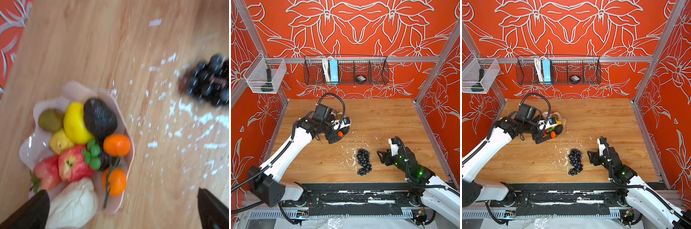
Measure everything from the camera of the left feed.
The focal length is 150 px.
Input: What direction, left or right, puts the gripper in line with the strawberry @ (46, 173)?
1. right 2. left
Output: 2. left
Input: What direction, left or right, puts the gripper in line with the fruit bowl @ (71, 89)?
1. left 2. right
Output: 1. left
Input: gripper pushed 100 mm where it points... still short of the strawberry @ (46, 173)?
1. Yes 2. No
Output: 1. Yes
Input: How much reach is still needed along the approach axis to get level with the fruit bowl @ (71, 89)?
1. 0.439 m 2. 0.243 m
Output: 2. 0.243 m
